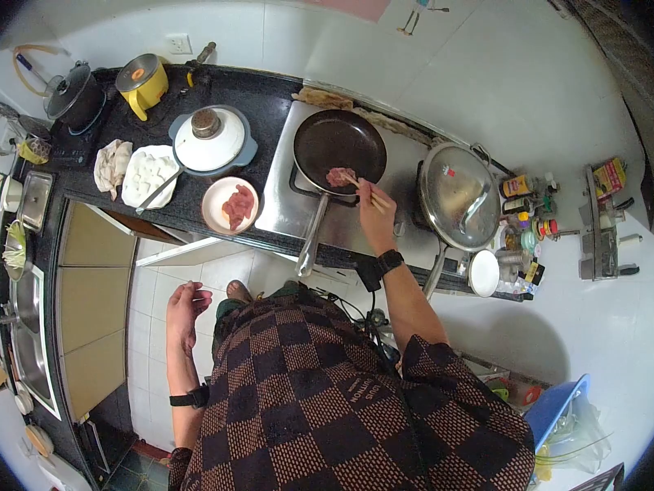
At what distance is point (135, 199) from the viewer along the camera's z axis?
596mm

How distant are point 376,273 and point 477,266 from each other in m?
0.676

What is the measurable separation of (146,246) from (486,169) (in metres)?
1.668

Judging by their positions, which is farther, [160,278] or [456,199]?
[160,278]

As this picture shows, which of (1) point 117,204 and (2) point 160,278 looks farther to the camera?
(2) point 160,278

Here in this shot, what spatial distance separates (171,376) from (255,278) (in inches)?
40.97

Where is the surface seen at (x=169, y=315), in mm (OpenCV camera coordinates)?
(-301, 135, 399)

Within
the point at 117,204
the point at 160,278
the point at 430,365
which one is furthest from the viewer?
the point at 160,278

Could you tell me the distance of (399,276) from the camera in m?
0.479

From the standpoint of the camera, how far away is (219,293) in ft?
4.249

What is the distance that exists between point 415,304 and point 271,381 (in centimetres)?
29.8

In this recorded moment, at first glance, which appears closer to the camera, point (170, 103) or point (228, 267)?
point (170, 103)

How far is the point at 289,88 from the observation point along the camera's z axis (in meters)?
0.726

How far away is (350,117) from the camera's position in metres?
0.665

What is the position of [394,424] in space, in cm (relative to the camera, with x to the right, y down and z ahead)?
(6.5, 17.2, 18.9)

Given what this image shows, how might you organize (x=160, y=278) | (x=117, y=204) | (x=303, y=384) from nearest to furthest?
(x=303, y=384) < (x=117, y=204) < (x=160, y=278)

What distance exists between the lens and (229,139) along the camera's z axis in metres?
0.564

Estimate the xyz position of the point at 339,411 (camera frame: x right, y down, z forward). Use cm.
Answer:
(1.3, 17.4, 22.1)

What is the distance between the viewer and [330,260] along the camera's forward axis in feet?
2.383

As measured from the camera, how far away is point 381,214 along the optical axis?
51.0 centimetres

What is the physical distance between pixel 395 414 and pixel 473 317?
130.6 cm

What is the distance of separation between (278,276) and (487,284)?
1083 mm

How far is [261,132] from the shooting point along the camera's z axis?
2.295 feet
